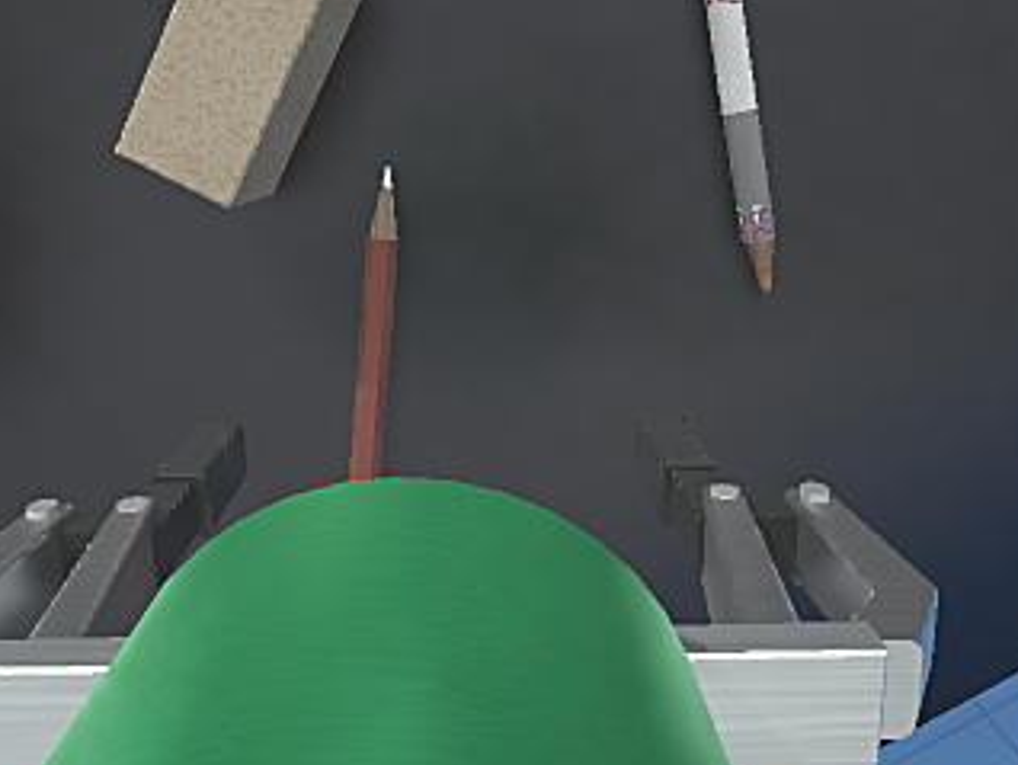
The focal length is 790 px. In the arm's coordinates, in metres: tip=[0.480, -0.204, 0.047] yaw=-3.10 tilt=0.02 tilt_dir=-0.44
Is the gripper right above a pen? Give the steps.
Pen: at (728, 27)
Where the gripper would land: (454, 347)
Error right in the picture ≈ 0.079 m
Error up in the picture ≈ 0.093 m
Picture right, in the arm's axes = (cos(yaw), sin(yaw)) = (cos(-3.10), sin(-3.10)) = (-0.999, -0.042)
Picture up, in the arm's axes = (-sin(yaw), cos(yaw)) = (0.042, -0.999)
Move = error right · picture right + error up · picture up = 0.079 · (-0.999, -0.042) + 0.093 · (0.042, -0.999) = (-0.075, -0.096) m
Target = tip + move = (0.480, -0.204) + (-0.075, -0.096) = (0.405, -0.300) m
Distance to move = √((-0.075)² + (-0.096)²) = 0.122 m
Lined up (within 0.02 m)? 0.122 ≥ 0.02, so no
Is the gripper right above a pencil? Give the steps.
Pencil: at (376, 340)
Where the gripper would land: (454, 347)
Error right in the picture ≈ -0.023 m
Error up in the picture ≈ 0.005 m
Picture right, in the arm's axes = (cos(yaw), sin(yaw)) = (cos(-3.10), sin(-3.10)) = (-0.999, -0.042)
Picture up, in the arm's axes = (-sin(yaw), cos(yaw)) = (0.042, -0.999)
Move = error right · picture right + error up · picture up = -0.023 · (-0.999, -0.042) + 0.005 · (0.042, -0.999) = (0.023, -0.004) m
Target = tip + move = (0.480, -0.204) + (0.023, -0.004) = (0.503, -0.208) m
Distance to move = √(0.023² + (-0.004)²) = 0.023 m
Lined up (within 0.02 m)? 0.023 ≥ 0.02, so no
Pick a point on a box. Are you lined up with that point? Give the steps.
Box: at (241, 59)
Where the gripper would land: (454, 347)
Error right in the picture ≈ -0.048 m
Error up in the picture ≈ 0.085 m
Picture right, in the arm's axes = (cos(yaw), sin(yaw)) = (cos(-3.10), sin(-3.10)) = (-0.999, -0.042)
Picture up, in the arm's axes = (-sin(yaw), cos(yaw)) = (0.042, -0.999)
Move = error right · picture right + error up · picture up = -0.048 · (-0.999, -0.042) + 0.085 · (0.042, -0.999) = (0.052, -0.083) m
Target = tip + move = (0.480, -0.204) + (0.052, -0.083) = (0.532, -0.287) m
Distance to move = √(0.052² + (-0.083)²) = 0.098 m
Lined up (within 0.02 m)? 0.098 ≥ 0.02, so no
